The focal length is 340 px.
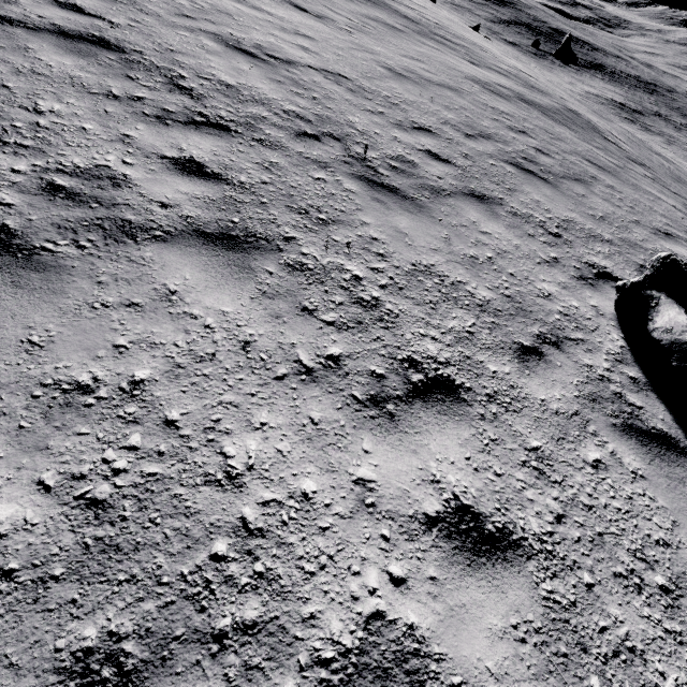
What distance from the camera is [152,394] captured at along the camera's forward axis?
2078 mm

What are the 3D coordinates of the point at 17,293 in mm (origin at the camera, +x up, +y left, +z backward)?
(319, 2080, -2193)

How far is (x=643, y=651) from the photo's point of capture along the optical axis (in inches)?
79.3

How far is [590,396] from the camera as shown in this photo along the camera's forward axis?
3.33 metres

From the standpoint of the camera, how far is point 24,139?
10.1 ft

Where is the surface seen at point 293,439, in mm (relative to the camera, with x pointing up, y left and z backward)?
(-609, 316, -2176)

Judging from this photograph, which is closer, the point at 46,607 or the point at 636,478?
the point at 46,607

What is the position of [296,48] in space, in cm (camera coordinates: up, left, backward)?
(611, 97, -712)

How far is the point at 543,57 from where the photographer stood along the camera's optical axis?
6525cm

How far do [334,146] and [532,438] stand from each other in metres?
4.52

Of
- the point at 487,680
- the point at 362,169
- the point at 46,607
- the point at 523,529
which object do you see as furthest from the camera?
the point at 362,169

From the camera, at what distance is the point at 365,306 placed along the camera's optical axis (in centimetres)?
315

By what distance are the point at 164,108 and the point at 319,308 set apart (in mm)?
3391

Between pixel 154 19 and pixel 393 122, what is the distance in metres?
4.32

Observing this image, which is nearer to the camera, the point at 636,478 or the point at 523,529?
the point at 523,529

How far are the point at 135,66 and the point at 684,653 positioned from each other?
7.74 metres

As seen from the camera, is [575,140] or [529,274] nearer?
[529,274]

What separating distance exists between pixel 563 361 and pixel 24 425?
170 inches

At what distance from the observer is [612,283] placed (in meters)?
5.02

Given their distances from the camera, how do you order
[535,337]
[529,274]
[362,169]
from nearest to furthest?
[535,337], [529,274], [362,169]

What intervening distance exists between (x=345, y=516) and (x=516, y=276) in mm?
3714

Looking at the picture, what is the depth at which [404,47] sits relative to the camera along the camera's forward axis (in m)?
10.9

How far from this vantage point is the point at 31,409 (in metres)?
1.83
